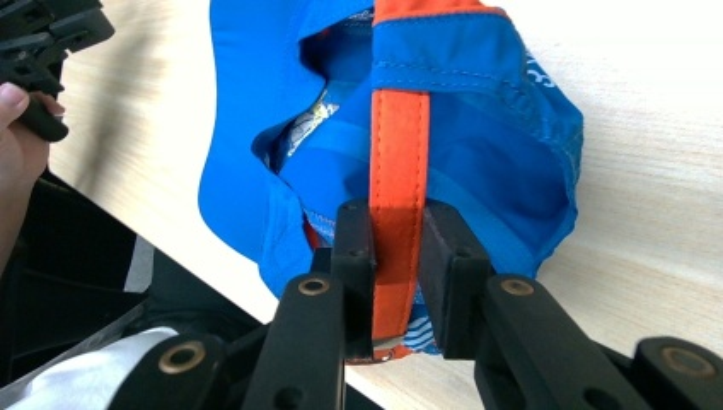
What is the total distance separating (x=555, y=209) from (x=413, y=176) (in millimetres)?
48

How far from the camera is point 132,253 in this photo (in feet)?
4.232

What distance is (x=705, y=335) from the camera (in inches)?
4.75

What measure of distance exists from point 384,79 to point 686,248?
119mm

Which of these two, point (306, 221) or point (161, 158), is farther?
point (161, 158)

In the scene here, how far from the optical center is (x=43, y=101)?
332mm

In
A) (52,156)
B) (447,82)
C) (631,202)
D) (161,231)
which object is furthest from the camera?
(52,156)

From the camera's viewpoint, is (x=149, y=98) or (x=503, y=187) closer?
(x=503, y=187)

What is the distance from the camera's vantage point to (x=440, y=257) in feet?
0.261

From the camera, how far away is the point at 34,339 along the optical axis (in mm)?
445

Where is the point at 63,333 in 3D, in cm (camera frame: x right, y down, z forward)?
(-38.1, 16.6, 47.1)

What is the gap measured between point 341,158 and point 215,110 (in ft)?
0.650

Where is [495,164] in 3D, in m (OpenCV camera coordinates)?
(0.042, -0.012, 0.115)

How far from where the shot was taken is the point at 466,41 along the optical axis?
0.090m

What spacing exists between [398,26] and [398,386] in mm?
162

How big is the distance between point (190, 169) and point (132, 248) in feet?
3.928

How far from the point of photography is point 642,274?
13.1 centimetres

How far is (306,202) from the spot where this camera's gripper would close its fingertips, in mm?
55

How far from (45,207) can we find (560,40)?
4.431ft

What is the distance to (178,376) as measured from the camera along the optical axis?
0.172 ft

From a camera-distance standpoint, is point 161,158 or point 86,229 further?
point 86,229

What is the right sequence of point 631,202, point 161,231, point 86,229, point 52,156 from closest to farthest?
point 631,202 < point 161,231 < point 52,156 < point 86,229

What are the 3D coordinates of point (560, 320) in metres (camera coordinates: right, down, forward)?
(0.033, 0.019, 0.062)

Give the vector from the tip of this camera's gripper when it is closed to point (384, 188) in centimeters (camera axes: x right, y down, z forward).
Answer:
(-0.3, -1.1, -1.3)

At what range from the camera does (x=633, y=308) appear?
5.19 inches

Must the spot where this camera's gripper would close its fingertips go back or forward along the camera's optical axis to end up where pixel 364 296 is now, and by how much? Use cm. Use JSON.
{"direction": "back", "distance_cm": 3.5}

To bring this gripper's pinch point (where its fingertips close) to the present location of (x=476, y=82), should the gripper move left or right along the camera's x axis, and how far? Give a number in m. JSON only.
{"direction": "right", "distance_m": 0.020}
